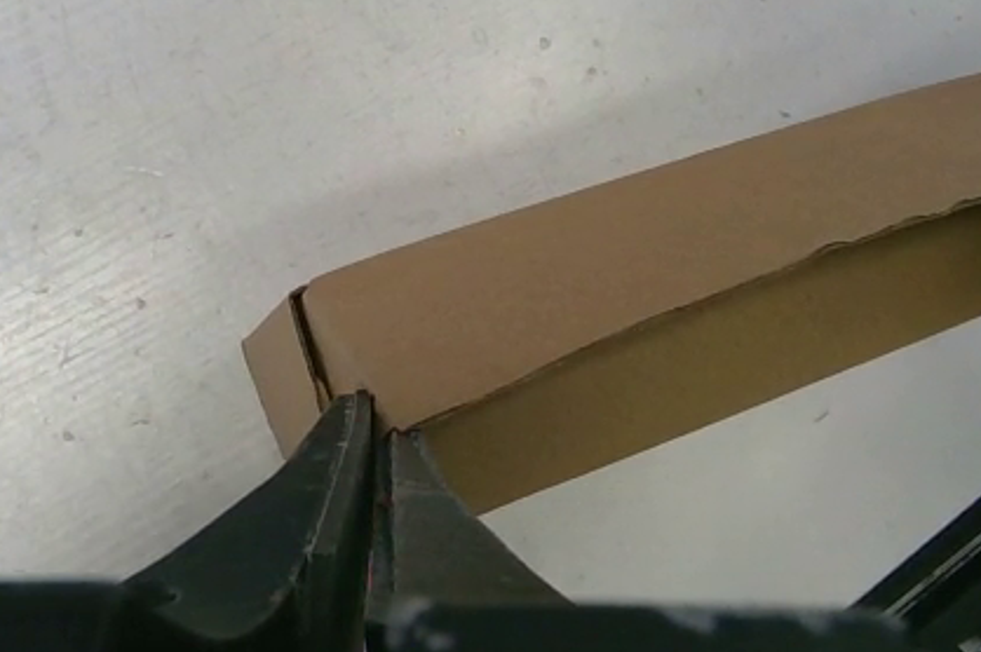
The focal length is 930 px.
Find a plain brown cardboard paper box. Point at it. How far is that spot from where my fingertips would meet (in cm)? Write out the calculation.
Where the fingertips would meet: at (374, 426), depth: about 14.9 cm
Plain brown cardboard paper box: at (576, 331), depth: about 15.4 cm
Ahead = object depth - fingertip depth = 15.4 - 14.9 = 0.5 cm
Right of the fingertips: about 3.3 cm
Down from the fingertips: about -1.5 cm
Straight-line distance = sqrt(ahead^2 + right^2 + down^2) = sqrt(0.5^2 + 3.3^2 + (-1.5)^2) = 3.7 cm
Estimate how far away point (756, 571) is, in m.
0.288
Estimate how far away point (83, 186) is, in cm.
24.7
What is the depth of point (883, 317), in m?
0.209
